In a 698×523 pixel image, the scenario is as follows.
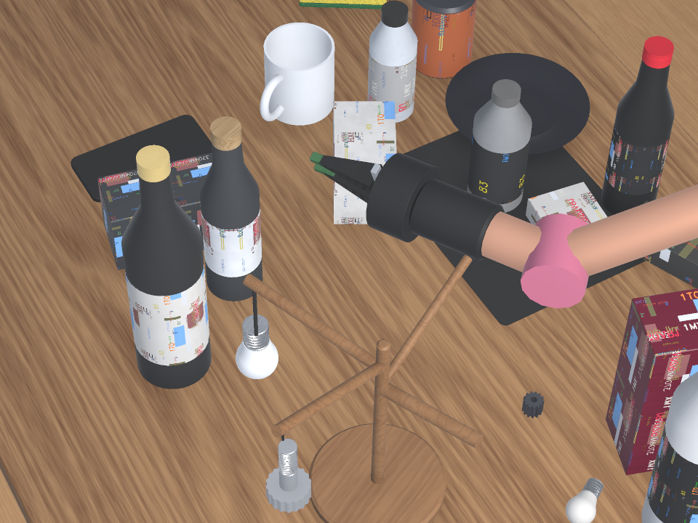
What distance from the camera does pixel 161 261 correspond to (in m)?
1.610

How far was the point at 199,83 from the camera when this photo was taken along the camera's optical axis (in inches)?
80.42

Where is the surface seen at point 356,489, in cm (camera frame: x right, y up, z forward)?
(0.7, -22.0, 166.6)

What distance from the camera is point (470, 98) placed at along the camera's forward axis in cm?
202.0

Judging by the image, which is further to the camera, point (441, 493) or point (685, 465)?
point (441, 493)

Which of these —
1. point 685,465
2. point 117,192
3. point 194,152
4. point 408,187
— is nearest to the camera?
point 685,465

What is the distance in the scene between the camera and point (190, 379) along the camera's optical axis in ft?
5.753

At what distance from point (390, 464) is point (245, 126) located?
0.499m

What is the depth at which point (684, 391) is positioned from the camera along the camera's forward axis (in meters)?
1.510

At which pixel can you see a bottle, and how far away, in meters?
(500, 147), 1.835 meters

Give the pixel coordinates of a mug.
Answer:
(298,86)

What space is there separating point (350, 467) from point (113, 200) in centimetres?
38.7

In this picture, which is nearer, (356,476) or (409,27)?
(356,476)

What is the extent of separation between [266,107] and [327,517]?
517 mm

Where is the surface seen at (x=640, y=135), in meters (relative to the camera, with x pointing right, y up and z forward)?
(0.305, 0.132, 1.812)

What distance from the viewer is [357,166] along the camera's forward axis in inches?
66.69

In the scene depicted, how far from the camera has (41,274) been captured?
6.077ft

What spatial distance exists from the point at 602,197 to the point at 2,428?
0.699 metres

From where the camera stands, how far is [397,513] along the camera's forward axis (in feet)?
5.411
